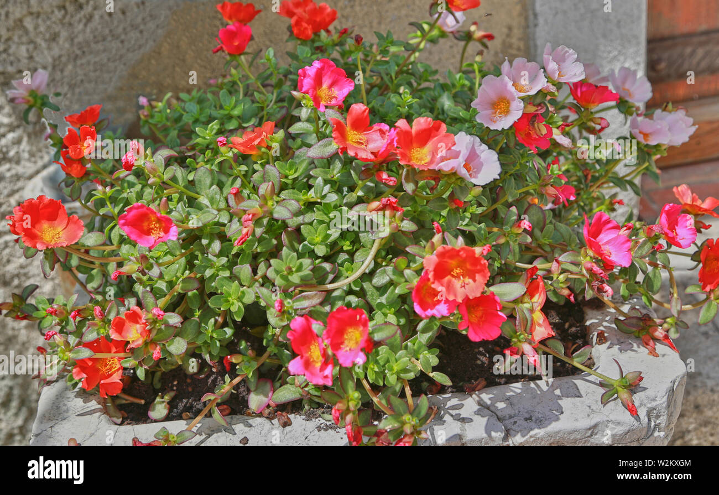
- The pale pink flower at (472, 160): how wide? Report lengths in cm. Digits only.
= 3.7
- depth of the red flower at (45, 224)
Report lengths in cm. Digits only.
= 50.6
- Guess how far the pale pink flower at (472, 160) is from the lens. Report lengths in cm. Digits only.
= 52.0
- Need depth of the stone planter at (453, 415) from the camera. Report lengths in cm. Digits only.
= 52.9
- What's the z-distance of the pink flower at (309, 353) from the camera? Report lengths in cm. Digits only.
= 46.9
